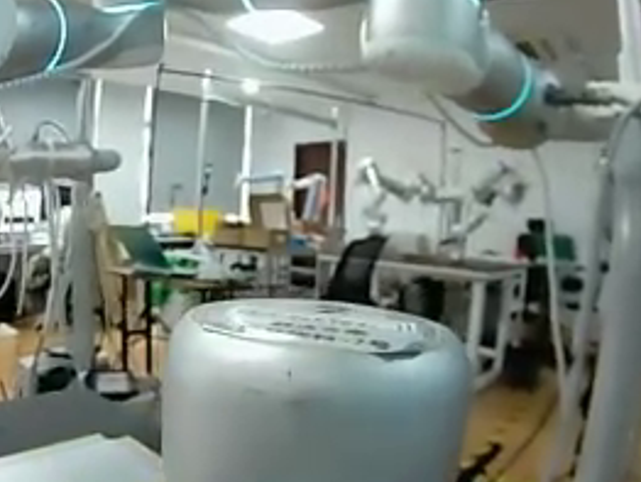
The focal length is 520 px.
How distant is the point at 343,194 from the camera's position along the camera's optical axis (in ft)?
17.007

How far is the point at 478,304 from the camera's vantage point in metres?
2.829

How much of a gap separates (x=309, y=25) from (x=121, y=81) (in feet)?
6.697

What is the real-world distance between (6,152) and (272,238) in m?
3.070

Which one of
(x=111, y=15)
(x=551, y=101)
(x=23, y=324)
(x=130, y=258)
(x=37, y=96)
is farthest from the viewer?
(x=37, y=96)

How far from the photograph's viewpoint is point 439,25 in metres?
0.485

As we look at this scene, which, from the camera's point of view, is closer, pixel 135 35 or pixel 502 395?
pixel 135 35

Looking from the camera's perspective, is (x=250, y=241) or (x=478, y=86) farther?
(x=250, y=241)

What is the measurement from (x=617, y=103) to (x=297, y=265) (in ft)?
13.071

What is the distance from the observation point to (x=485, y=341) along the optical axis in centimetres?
332.2

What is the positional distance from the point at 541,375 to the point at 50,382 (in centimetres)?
304.1

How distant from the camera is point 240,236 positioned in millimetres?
4319

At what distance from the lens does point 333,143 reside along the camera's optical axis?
5.168 m

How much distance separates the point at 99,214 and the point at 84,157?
0.418 m

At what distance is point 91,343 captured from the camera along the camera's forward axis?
1.982m

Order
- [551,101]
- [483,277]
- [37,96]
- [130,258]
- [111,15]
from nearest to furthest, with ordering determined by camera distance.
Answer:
1. [111,15]
2. [551,101]
3. [130,258]
4. [483,277]
5. [37,96]

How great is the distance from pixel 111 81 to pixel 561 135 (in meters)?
4.870

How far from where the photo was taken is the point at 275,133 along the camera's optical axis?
541.1cm

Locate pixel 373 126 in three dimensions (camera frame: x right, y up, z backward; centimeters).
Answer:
(53.6, 118.3, -521.0)

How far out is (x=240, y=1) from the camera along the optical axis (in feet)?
1.871

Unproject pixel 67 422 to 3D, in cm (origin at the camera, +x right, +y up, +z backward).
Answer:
(-26.3, -18.2, -46.7)

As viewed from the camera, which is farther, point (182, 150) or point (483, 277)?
point (182, 150)

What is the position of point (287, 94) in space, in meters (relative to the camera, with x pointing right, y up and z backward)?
(-0.323, 1.481, -5.063)
